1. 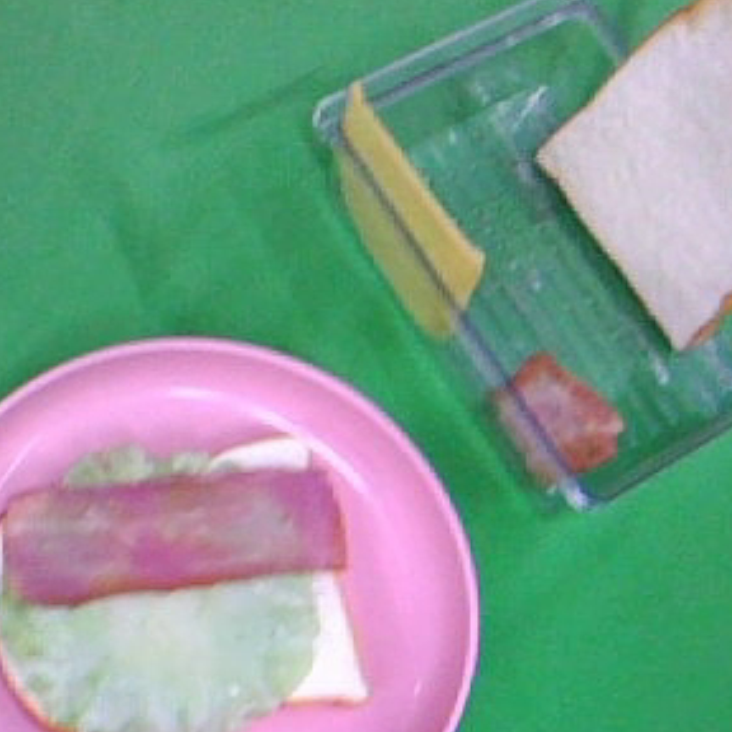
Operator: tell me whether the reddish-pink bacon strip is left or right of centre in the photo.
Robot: left
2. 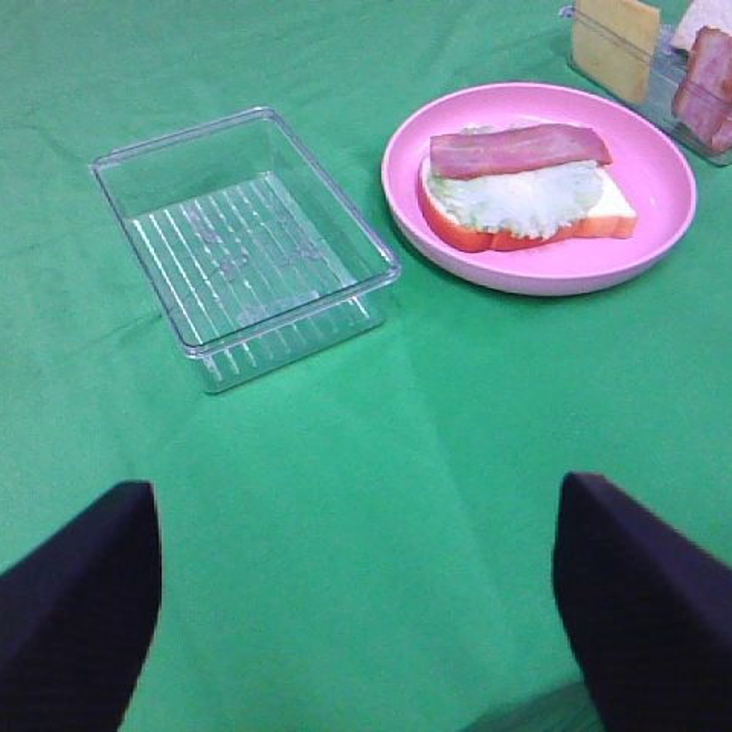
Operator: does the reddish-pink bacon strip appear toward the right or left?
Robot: right
